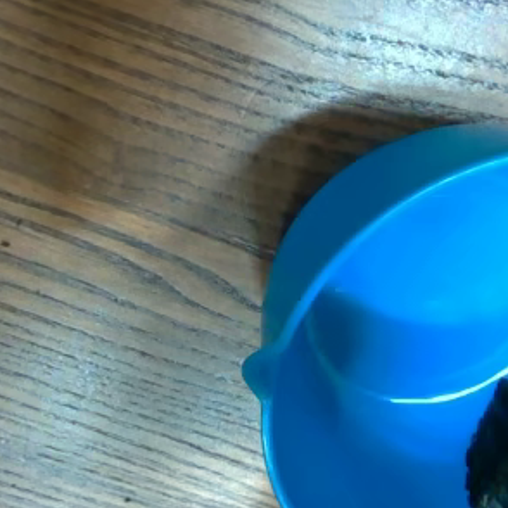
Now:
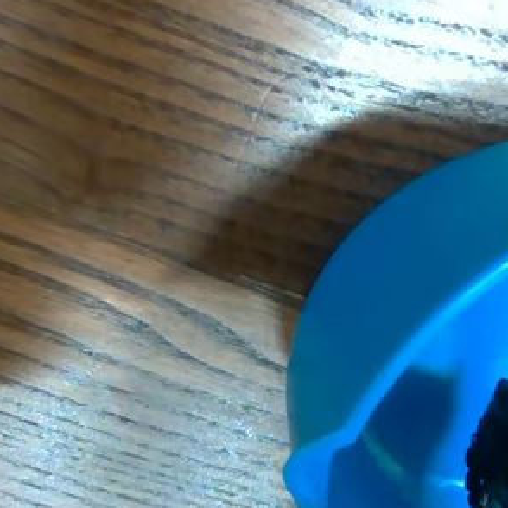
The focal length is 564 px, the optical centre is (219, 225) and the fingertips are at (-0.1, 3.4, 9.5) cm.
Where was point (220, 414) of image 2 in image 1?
[219, 349]
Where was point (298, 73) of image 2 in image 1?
[276, 79]
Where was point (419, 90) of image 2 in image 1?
[371, 92]
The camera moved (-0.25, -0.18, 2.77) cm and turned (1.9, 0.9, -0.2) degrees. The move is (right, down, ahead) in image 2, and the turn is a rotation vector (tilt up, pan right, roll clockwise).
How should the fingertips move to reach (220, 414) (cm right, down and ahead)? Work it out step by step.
In image 1: (219, 349)
Lens distortion: small
With the camera's turn undone = (219, 349) rotated by (-1.9, -0.9, 0.2) degrees = (210, 369)
Shift in y = 369 − 414 = -45 px
Pixels from centre = 369 − 225 = 144 px
Depth = (focal length × move down − pixels from centre × move ahead) ÷ shift = (564 × (-0.18) − 144 × 2.77) ÷ (-45) = (-101.52 − 398.88) ÷ (-45) = -500.4 ÷ (-45) = 11.1 cm
Right of the camera = (x − centre x) × depth ÷ focal length = (220 − 219) × 11.1 ÷ 564 = 0.0 cm
Down from the camera = (y − centre y) × depth ÷ focal length = (414 − 225) × 11.1 ÷ 564 = 3.7 cm
Offset = (right, down, depth) − fingertips = (0.0, 3.7, 11.1) − (-0.1, 3.4, 9.5) = (0.1, 0.3, 1.6) cm
Between the fingers? maybe
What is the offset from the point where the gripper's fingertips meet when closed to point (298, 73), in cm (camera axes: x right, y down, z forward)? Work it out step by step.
In image 1: (276, 79)
Lens distortion: small
With the camera's turn undone = (276, 79) rotated by (-1.9, -0.9, 0.2) degrees = (267, 99)
Shift in x = 267 − 298 = -31 px
Pixels from centre = 267 − 219 = 48 px
Depth = (focal length × move right − pixels from centre × move ahead) ÷ shift = (564 × (-0.25) − 48 × 2.77) ÷ (-31) = (-141 − 132.96) ÷ (-31) = -273.96 ÷ (-31) = 8.8 cm
Right of the camera = (x − centre x) × depth ÷ focal length = (298 − 219) × 8.8 ÷ 564 = 1.2 cm
Down from the camera = (y − centre y) × depth ÷ focal length = (73 − 225) × 8.8 ÷ 564 = -2.4 cm
Offset = (right, down, depth) − fingertips = (1.2, -2.4, 8.8) − (-0.1, 3.4, 9.5) = (1.3, -5.8, -0.7) cm
Between the fingers? no
